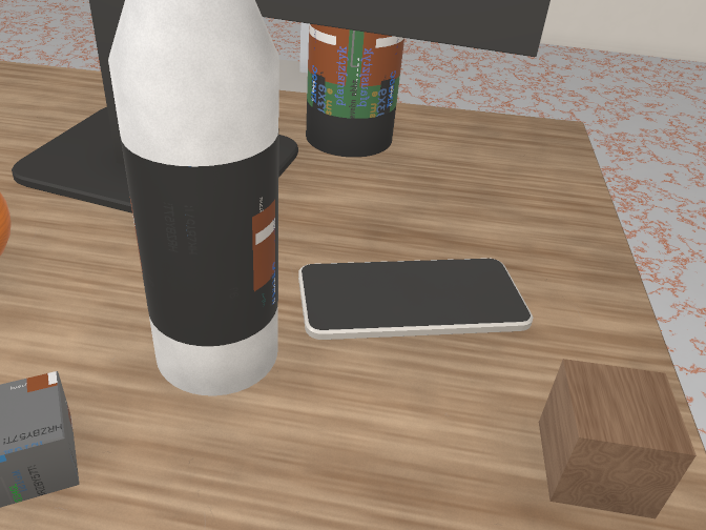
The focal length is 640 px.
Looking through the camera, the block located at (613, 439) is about 11.8in away.
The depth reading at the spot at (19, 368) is 14.6in.
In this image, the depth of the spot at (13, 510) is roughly 11.8in.
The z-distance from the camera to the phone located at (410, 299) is 17.2in.
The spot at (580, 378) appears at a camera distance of 13.0in.
